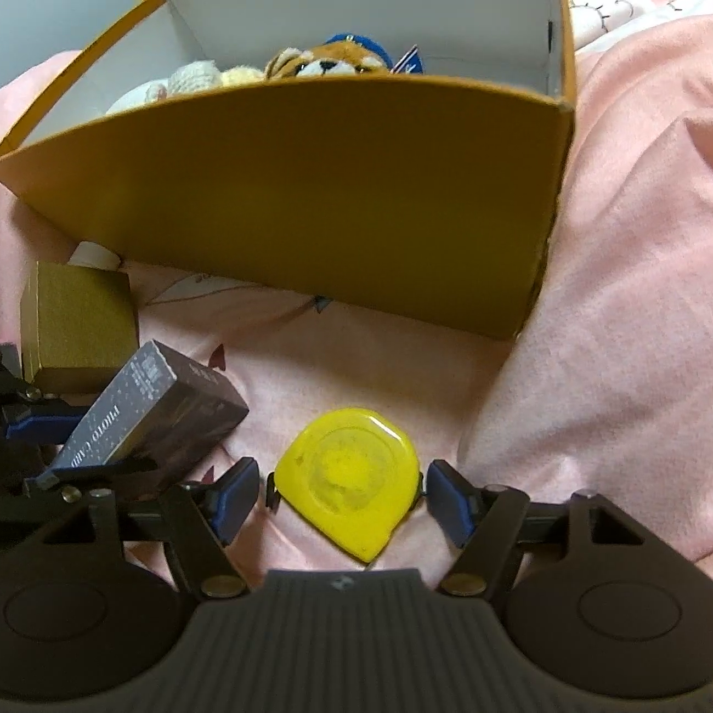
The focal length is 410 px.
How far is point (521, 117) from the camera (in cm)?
6.2
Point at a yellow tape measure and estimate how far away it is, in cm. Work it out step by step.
Position in the image: (349, 472)
Endpoints: (298, 434), (406, 517)
Size in the image = √((406 - 298)² + (517 - 434)²) = 136 px
Real size ≈ 5.2 cm
Distance = focal length × real size / size in the image = 410 × 5.2 / 136 = 15.7 cm
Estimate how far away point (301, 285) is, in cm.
18.4
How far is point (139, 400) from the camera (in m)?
0.133
